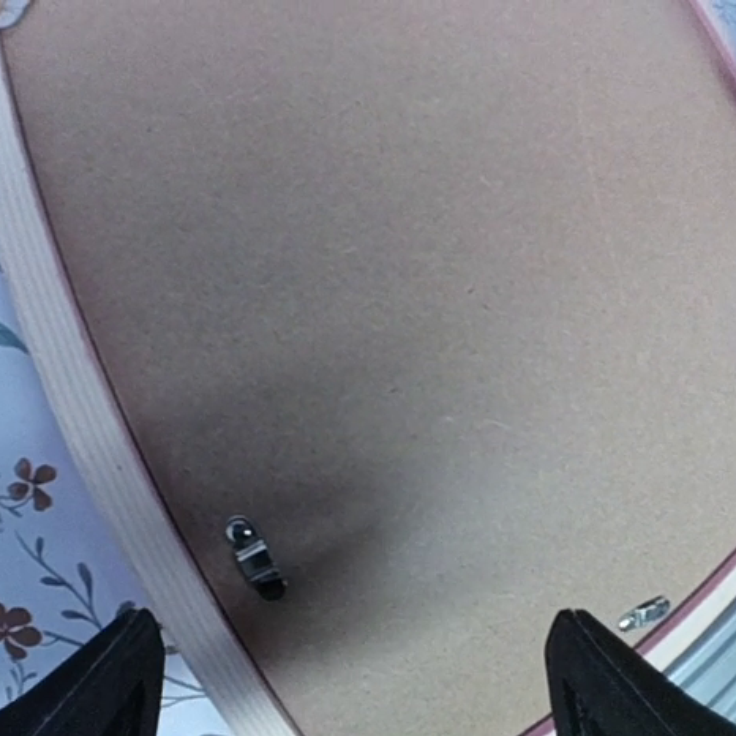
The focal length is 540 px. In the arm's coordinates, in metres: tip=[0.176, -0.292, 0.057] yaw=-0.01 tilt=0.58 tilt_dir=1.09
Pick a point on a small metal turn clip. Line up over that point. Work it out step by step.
Small metal turn clip: pixel (251, 552)
Going straight down, the gripper lands at: (306, 574)
Gap right in the image: about -0.015 m
Gap up in the image: about 0.007 m
Image right, in the arm's axes = (cos(yaw), sin(yaw)) = (cos(-0.01), sin(-0.01)) = (1.000, -0.010)
Image up, in the arm's axes = (-sin(yaw), cos(yaw)) = (0.010, 1.000)
Move = gap right * image right + gap up * image up = -0.015 * (1.000, -0.010) + 0.007 * (0.010, 1.000) = (-0.015, 0.007) m
Target = tip + move = (0.176, -0.292) + (-0.015, 0.007) = (0.161, -0.285) m
Length of the move = sqrt((-0.015)^2 + 0.007^2) = 0.017 m
Lined up to begin with (within 0.02 m)? 0.017 < 0.02, so yes
